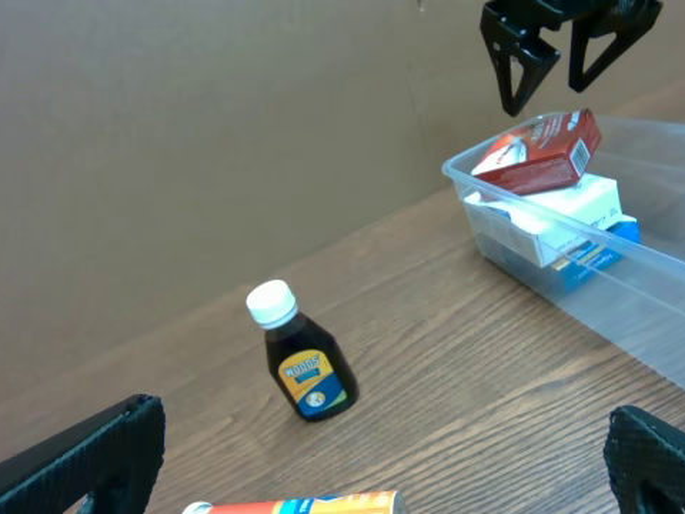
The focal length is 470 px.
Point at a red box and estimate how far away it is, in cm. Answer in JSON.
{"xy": [535, 159], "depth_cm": 35.1}
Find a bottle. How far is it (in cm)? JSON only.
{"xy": [311, 371], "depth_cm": 32.6}
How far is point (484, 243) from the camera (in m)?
0.44
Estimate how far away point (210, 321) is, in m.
0.56
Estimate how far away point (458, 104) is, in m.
0.60
